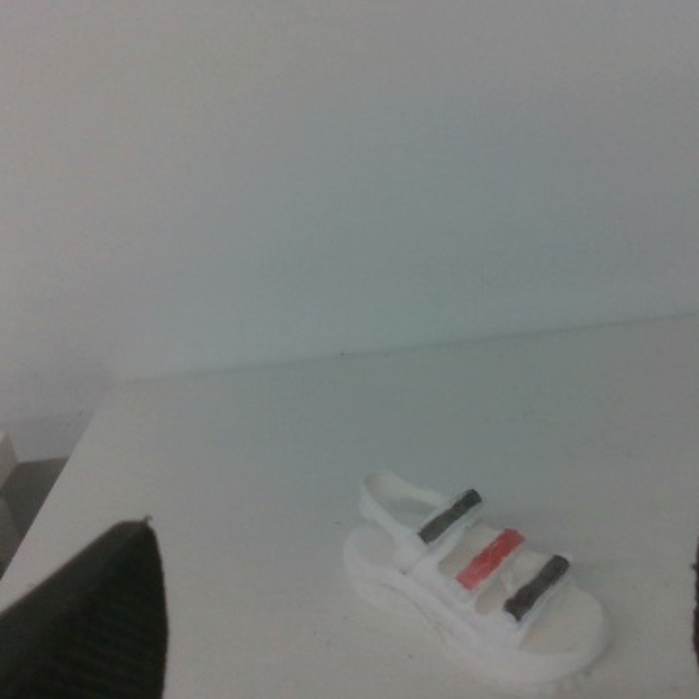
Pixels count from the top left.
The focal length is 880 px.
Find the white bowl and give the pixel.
white bowl not found
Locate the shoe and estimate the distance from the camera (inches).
(474, 575), 14 in
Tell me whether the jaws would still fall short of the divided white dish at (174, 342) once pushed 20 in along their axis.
not found
